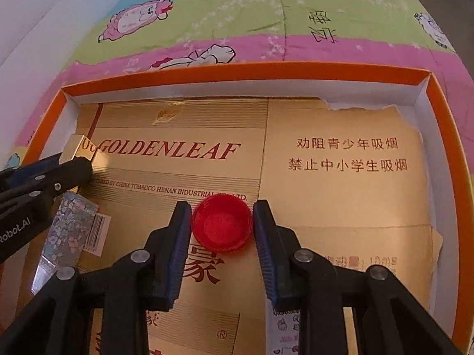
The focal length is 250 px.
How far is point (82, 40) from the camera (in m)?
0.34
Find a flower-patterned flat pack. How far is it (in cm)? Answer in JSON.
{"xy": [66, 233], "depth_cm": 12.8}
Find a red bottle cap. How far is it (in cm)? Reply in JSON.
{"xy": [223, 224], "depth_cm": 12.8}
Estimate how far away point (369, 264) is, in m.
0.10
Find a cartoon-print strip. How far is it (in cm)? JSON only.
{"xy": [283, 340], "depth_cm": 8.3}
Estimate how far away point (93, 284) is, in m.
0.07
